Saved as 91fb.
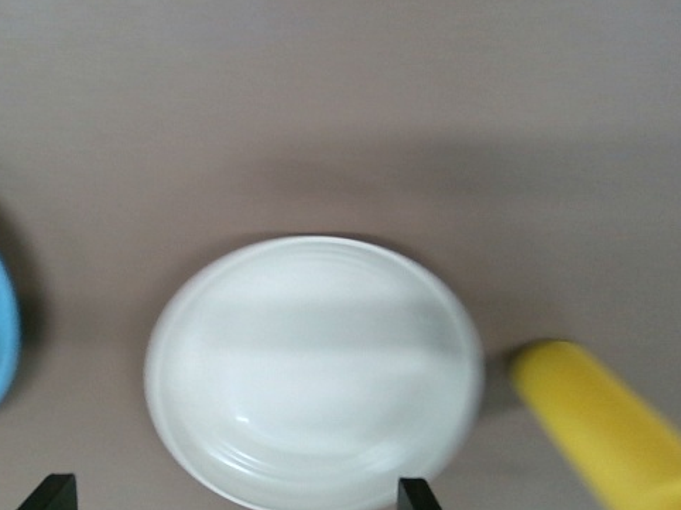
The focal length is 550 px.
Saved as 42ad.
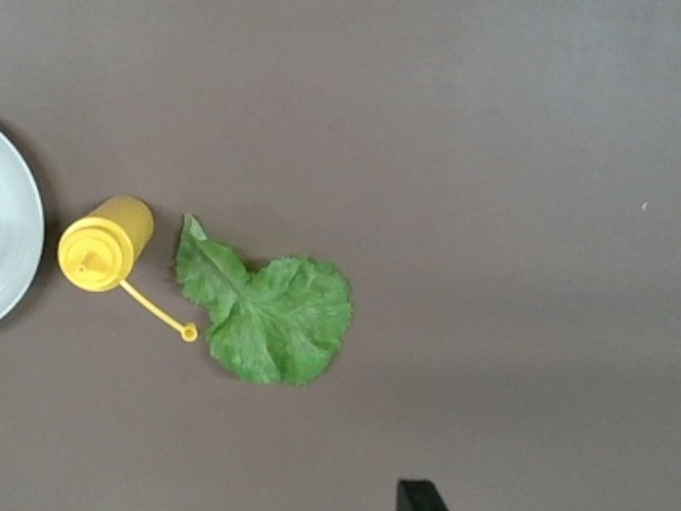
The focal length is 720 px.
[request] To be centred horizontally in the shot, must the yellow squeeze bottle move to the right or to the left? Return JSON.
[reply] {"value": "right"}
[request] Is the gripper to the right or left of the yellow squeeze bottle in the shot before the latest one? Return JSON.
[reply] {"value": "left"}
